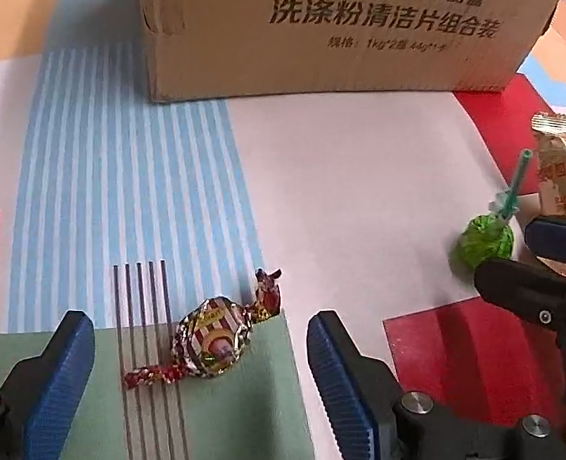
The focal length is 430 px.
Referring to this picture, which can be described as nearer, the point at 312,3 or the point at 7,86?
the point at 312,3

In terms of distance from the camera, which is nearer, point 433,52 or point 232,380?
point 232,380

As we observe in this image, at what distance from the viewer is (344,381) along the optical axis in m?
0.095

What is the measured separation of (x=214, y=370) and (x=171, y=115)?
123mm

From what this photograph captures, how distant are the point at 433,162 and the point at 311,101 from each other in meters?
0.071

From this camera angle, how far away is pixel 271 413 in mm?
138

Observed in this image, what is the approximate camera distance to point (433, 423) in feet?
0.256

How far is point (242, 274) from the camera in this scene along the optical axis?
16.3 cm

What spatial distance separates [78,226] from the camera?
159mm

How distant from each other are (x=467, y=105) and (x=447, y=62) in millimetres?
38

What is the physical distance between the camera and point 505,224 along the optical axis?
0.173m

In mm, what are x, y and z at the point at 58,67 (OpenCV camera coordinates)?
(-122, -91, 204)

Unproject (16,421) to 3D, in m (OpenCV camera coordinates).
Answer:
(-0.051, 0.040, 0.068)

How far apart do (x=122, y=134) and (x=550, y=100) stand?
11.99 inches

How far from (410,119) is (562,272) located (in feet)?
0.375

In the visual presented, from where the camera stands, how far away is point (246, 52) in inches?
7.19

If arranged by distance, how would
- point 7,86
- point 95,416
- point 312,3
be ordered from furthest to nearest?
1. point 7,86
2. point 312,3
3. point 95,416

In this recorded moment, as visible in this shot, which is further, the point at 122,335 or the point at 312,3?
the point at 312,3

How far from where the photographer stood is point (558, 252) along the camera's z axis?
0.165m

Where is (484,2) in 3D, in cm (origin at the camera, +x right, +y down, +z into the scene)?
(11.0, -11.3, 18.4)

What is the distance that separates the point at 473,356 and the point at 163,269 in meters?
0.131

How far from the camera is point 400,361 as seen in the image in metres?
0.156

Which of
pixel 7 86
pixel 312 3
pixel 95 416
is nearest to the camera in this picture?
pixel 95 416
